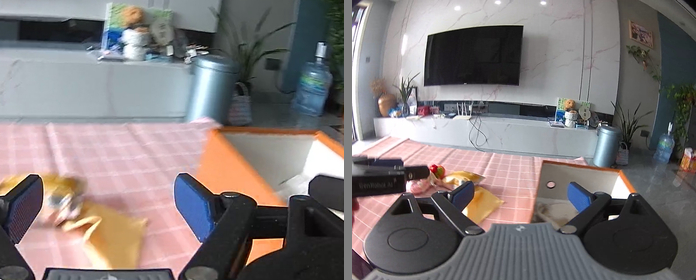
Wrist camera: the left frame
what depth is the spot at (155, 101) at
approx. 177 cm
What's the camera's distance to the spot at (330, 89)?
approx. 260 cm
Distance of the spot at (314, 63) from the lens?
approx. 239 cm
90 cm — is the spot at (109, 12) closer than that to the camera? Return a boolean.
false
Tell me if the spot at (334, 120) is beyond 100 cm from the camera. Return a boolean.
true
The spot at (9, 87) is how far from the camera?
approx. 138 cm
